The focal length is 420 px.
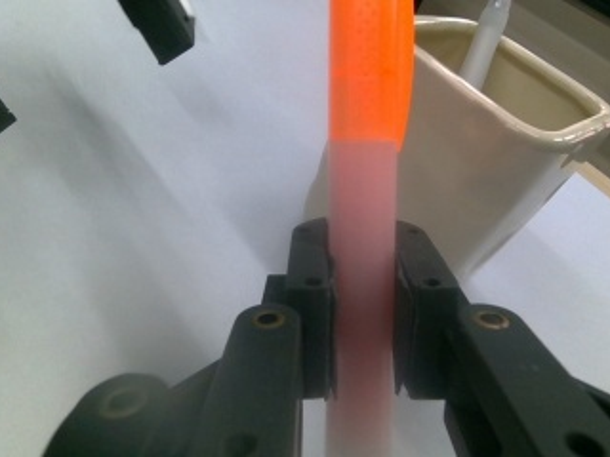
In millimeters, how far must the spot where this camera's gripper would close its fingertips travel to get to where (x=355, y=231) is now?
27

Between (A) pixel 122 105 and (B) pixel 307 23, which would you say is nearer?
(A) pixel 122 105

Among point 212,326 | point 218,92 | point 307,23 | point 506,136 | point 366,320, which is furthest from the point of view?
point 307,23

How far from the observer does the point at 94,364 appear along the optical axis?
145mm

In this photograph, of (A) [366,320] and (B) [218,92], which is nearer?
(A) [366,320]

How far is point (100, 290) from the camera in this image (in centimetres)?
16.4

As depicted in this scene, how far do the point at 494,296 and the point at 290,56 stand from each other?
0.252 meters

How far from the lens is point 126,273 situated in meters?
0.172

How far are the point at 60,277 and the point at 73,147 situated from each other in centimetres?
7.9

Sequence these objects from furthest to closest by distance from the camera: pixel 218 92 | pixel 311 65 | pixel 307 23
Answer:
pixel 307 23 > pixel 311 65 > pixel 218 92

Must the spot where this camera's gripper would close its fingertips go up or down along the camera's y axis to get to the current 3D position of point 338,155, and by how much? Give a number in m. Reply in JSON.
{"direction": "up", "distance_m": 0.021}

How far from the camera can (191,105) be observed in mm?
262

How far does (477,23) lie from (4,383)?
0.746 ft

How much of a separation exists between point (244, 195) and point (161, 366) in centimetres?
10.1

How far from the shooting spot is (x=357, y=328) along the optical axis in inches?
3.42

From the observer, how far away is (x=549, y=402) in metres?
0.050

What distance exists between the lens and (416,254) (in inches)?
3.40

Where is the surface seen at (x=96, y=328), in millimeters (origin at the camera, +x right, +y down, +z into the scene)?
(-76, 37, 153)

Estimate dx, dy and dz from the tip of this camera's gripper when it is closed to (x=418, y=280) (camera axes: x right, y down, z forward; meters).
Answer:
(0.008, 0.003, -0.037)

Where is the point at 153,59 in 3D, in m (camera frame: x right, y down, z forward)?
(-0.103, -0.115, 0.286)

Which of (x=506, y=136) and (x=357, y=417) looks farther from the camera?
(x=506, y=136)

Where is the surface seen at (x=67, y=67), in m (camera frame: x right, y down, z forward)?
(-0.142, -0.097, 0.252)

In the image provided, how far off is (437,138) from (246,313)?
0.093m

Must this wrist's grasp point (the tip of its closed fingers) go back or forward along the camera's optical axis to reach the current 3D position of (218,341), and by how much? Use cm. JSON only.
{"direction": "forward", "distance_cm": 5.1}

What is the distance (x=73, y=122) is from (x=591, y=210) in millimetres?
374

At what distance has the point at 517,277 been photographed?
0.243 meters

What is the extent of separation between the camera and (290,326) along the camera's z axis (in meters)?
0.068
